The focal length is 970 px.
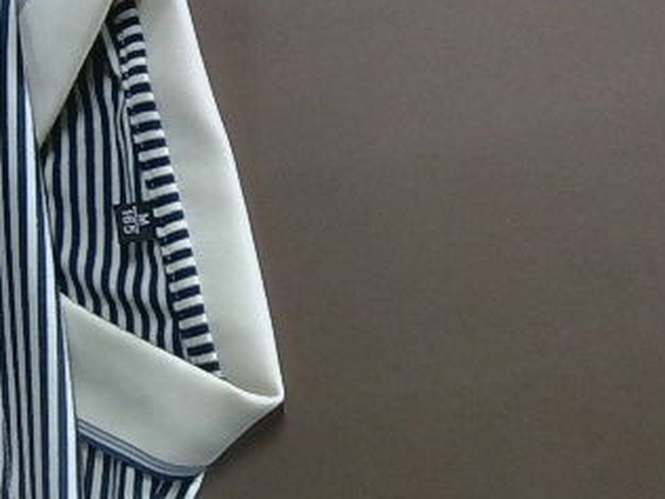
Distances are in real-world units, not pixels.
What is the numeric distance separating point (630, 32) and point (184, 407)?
0.19 metres

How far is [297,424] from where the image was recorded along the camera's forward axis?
1.077ft

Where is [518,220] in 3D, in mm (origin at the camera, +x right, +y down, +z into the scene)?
(62, -10, 327)

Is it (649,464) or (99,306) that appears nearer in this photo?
(649,464)

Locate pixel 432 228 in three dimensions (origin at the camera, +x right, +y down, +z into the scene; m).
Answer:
(0.034, -0.007, 0.330)

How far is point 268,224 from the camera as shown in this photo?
338 mm

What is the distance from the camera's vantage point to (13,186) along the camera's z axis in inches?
13.17

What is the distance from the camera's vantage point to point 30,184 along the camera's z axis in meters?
0.34

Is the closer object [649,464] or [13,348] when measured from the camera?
[649,464]

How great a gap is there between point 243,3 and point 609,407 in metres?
0.19

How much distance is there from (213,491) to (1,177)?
0.430 ft

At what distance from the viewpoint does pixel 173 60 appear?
0.34 m

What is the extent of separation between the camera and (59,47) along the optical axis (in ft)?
1.12

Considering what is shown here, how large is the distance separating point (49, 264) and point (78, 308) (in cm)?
1.8

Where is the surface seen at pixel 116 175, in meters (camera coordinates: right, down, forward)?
(-0.077, -0.026, 0.347)

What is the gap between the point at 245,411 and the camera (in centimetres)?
31.6

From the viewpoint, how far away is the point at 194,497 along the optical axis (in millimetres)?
328

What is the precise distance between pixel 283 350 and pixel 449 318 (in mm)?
57

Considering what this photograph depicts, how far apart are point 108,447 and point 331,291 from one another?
0.09m

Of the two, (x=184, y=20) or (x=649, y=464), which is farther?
(x=184, y=20)

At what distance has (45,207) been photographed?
33.8 cm
